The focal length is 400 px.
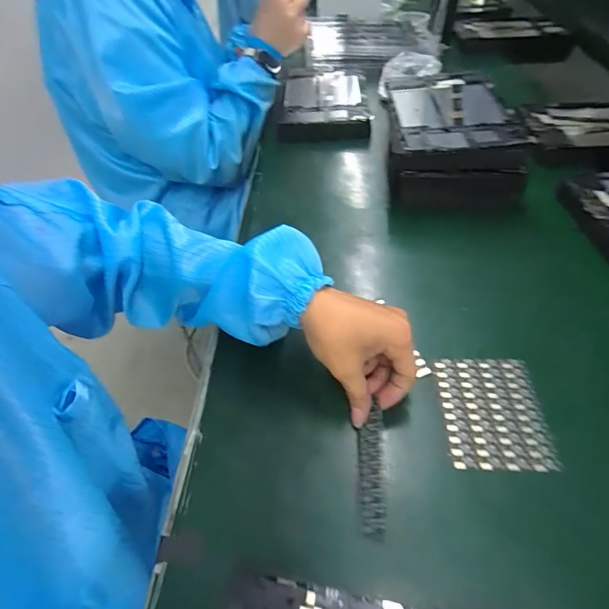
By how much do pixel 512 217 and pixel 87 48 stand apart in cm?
56.1

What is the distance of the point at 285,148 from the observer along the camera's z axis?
636mm

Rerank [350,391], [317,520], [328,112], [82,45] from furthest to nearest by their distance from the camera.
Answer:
1. [328,112]
2. [82,45]
3. [350,391]
4. [317,520]

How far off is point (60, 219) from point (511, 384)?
0.395m

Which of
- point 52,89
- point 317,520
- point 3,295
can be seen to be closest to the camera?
point 3,295

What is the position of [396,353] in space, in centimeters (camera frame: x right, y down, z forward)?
(7.1, 3.8, 30.4)

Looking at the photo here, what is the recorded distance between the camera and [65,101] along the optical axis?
56.5 centimetres

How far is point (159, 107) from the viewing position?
54.3 cm

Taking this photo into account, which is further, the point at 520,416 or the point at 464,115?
the point at 464,115

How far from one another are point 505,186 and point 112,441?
49.2 centimetres

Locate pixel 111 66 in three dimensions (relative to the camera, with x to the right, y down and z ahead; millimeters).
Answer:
(-251, -310, 514)

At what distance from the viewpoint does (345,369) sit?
31.2 cm

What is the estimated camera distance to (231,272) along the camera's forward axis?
322 mm

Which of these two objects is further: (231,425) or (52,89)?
(52,89)

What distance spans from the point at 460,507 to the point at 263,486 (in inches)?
5.98

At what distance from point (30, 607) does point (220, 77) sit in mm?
656

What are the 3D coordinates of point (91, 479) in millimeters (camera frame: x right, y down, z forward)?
(-157, 129, 291)

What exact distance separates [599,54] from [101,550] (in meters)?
1.217

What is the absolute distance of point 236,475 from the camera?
32.0 centimetres

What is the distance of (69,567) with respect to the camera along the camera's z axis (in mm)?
264

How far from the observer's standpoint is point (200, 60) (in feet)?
2.005

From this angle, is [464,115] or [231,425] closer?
[231,425]

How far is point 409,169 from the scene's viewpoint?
18.74 inches
